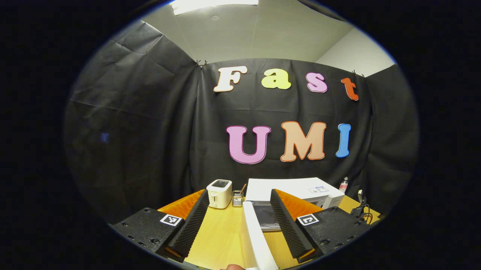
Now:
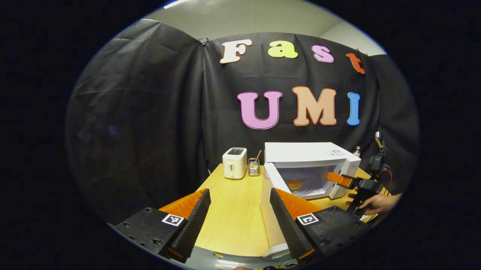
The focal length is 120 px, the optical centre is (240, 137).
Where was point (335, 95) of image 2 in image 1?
[325, 128]
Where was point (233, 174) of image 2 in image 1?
[216, 204]
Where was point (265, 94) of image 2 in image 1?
[254, 129]
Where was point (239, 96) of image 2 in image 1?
[228, 129]
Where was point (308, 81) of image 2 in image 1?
[298, 115]
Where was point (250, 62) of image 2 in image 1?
[243, 92]
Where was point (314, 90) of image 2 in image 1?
[303, 125]
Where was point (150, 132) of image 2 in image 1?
[138, 156]
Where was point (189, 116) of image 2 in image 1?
[178, 144]
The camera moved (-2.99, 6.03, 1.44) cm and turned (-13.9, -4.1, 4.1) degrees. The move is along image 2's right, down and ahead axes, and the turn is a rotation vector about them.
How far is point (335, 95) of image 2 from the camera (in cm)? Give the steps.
Match in image 1: (325, 128)
Lens distortion: too large to triangulate
Estimated depth: about 61.9 cm
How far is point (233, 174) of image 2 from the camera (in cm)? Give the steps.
Match in image 1: (216, 204)
Lens distortion: too large to triangulate
Estimated depth: about 65.2 cm
